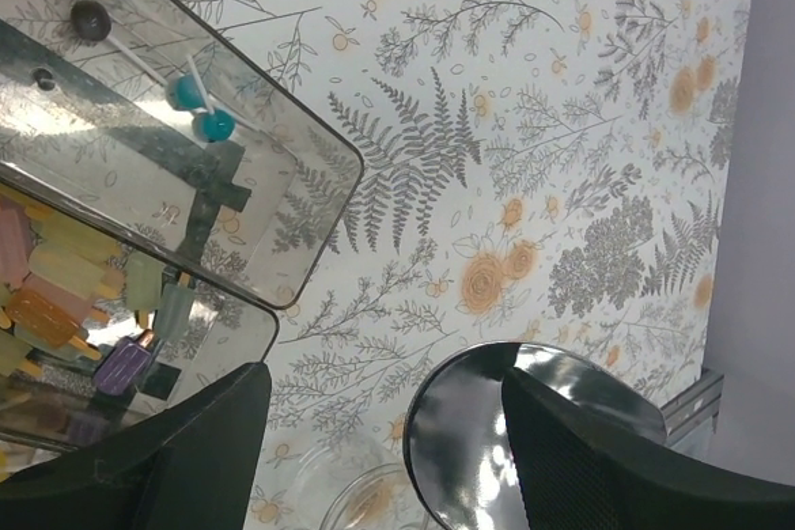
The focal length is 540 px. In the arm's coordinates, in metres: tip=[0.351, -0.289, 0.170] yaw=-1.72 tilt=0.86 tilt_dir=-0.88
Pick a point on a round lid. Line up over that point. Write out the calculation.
Round lid: pixel (461, 468)
Going straight down, the gripper lands at: (198, 281)
Offset right in the image ≈ 0.020 m
Offset up in the image ≈ -0.029 m
Image right, in the arm's axes = (cos(yaw), sin(yaw)) = (cos(-1.72), sin(-1.72)) = (-0.149, -0.989)
Image up, in the arm's axes = (-sin(yaw), cos(yaw)) = (0.989, -0.149)
Move = offset right × image right + offset up × image up = 0.020 × (-0.149, -0.989) + (-0.029) × (0.989, -0.149) = (-0.032, -0.015) m
Goal = tip + move = (0.351, -0.289) + (-0.032, -0.015) = (0.319, -0.304) m
Distance to move = √((-0.032)² + (-0.015)²) = 0.035 m
Lined up before the move (within 0.02 m)? 0.035 ≥ 0.02, so no
